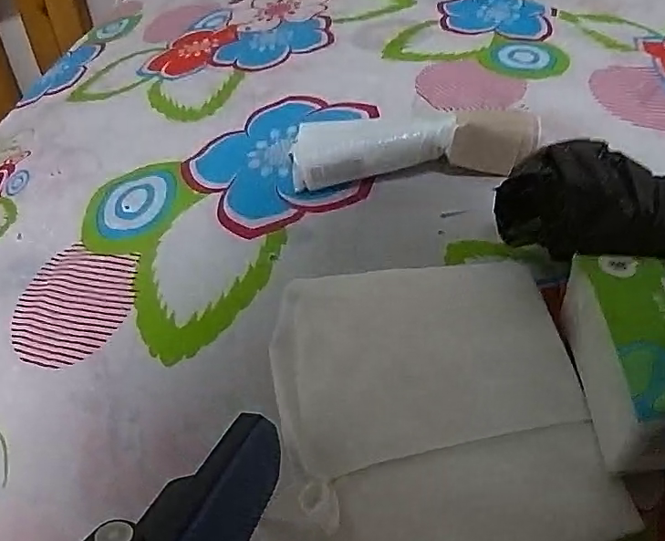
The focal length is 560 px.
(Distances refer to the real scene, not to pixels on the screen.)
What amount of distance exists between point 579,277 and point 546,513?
59 mm

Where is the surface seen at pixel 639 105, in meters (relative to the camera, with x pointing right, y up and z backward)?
(0.141, 0.080, -0.228)

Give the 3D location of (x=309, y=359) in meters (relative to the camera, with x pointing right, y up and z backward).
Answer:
(-0.006, -0.021, -0.135)

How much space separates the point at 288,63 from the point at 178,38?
10.8 cm

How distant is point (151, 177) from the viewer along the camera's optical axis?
23.8cm

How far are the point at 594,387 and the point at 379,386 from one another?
0.163 ft

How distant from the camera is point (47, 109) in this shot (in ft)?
1.027

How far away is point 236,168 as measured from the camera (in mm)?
232

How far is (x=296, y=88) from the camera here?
272 mm

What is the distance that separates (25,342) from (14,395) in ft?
0.071

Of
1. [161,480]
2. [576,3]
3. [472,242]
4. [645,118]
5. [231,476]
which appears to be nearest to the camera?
[231,476]

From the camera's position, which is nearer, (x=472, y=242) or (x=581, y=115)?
(x=472, y=242)

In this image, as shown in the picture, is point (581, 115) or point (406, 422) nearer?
point (406, 422)

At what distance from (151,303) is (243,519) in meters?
0.108

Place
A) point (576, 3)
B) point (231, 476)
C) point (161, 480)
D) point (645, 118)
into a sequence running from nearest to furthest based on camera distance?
point (231, 476) < point (161, 480) < point (645, 118) < point (576, 3)

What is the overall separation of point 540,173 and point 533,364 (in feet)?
0.173

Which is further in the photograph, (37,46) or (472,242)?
(37,46)

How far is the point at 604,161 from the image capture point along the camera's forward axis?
0.135 metres

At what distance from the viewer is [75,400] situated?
165 millimetres

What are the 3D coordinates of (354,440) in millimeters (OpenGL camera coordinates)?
(4, -37, -119)

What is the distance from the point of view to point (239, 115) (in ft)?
0.861

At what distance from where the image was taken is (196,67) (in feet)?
1.012

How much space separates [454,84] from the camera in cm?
25.4
